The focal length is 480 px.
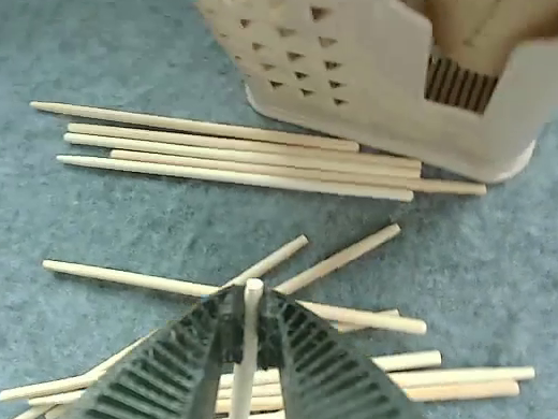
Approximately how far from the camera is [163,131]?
0.874 ft

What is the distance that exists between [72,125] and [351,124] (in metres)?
0.159

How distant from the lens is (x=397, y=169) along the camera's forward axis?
0.230 m

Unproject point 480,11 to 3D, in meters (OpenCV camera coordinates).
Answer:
(0.054, -0.053, 0.130)

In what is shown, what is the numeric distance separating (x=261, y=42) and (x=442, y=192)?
11.0 centimetres

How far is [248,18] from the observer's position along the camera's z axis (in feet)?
0.567

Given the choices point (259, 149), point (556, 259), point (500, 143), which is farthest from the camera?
point (259, 149)

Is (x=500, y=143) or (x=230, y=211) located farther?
(x=230, y=211)

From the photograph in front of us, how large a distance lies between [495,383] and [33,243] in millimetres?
239

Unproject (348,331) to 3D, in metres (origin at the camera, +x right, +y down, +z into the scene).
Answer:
(0.031, 0.055, 0.219)

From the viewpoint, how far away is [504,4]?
124 millimetres

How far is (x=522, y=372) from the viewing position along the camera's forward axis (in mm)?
201

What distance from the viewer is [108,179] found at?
267 mm

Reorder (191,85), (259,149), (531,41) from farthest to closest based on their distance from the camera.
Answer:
(191,85) → (259,149) → (531,41)

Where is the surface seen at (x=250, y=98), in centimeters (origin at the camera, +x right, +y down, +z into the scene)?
(-1.5, -5.9, 25.5)

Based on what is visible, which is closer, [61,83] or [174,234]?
[174,234]

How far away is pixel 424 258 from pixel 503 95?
0.090 metres

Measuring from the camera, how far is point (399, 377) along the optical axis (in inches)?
8.21

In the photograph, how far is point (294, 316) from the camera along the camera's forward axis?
0.115 m

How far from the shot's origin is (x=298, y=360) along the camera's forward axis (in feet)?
0.329

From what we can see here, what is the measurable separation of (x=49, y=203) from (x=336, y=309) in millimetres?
170

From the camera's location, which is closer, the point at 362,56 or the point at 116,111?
the point at 362,56

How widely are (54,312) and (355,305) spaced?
0.510 feet
